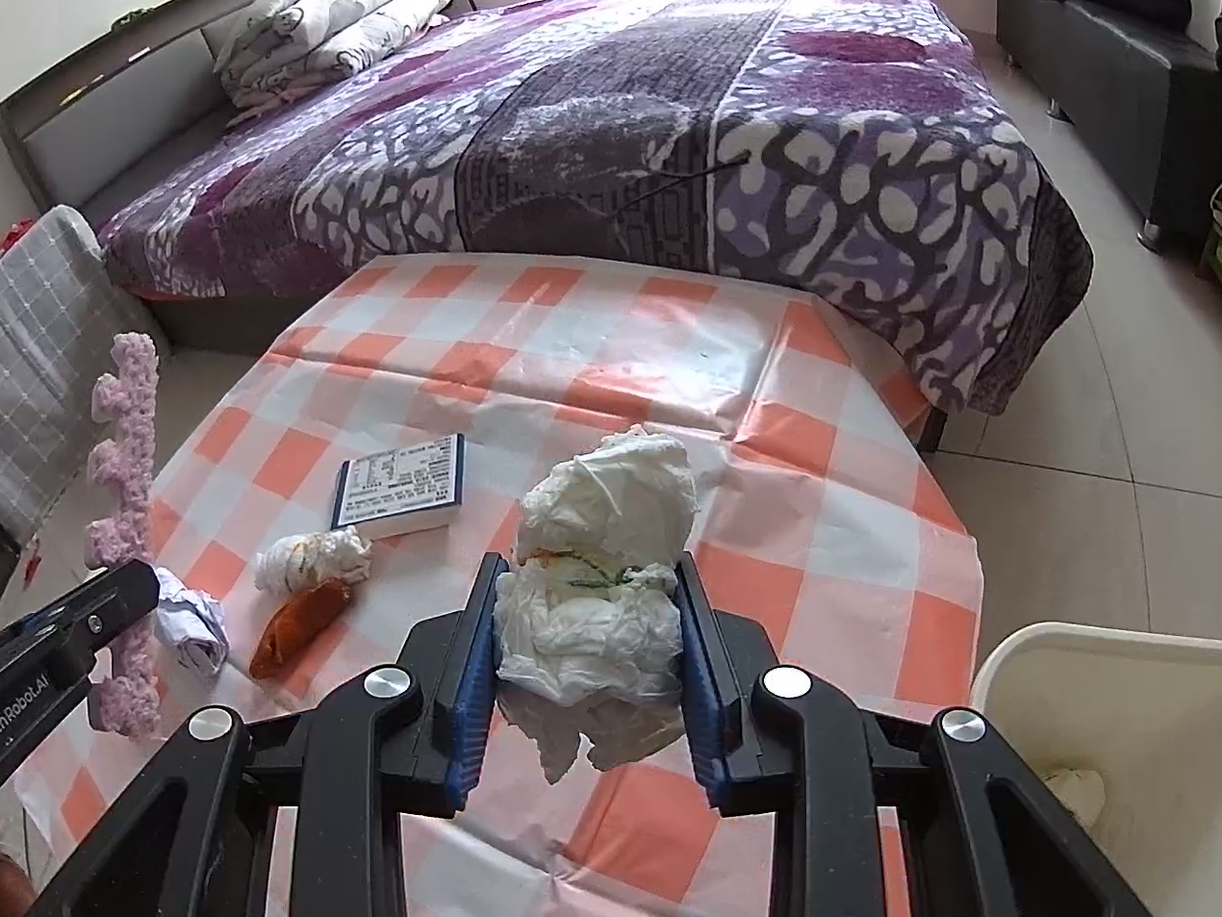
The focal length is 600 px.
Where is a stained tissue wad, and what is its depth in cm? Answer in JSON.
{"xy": [588, 624], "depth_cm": 9.3}
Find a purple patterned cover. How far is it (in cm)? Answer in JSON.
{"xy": [807, 130], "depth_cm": 41.4}
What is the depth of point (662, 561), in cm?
10.2
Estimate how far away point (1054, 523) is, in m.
0.49
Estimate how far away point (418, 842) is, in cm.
22.1
